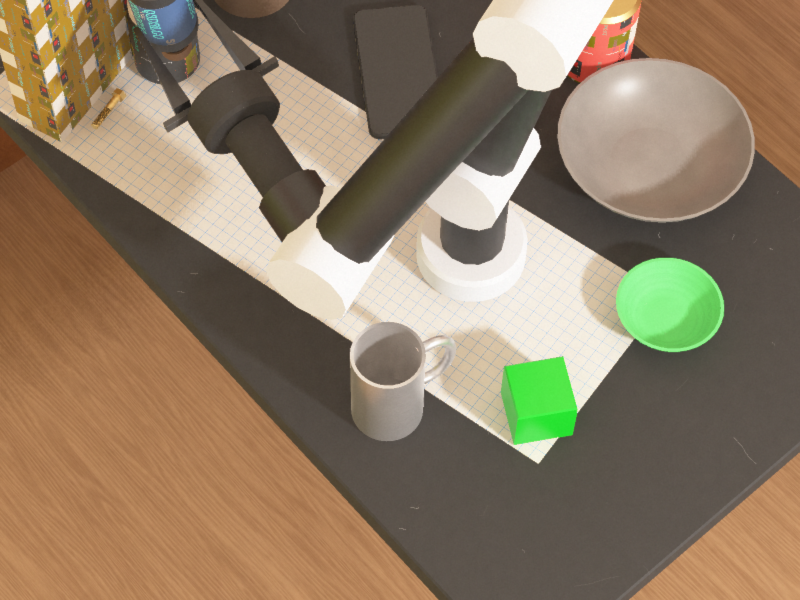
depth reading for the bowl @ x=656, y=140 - 6.3 ft.
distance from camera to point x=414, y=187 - 5.2 ft.
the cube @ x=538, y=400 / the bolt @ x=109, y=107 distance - 1.8 ft.
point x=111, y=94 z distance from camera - 6.3 ft.
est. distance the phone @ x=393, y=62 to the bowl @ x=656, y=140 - 0.9 ft.
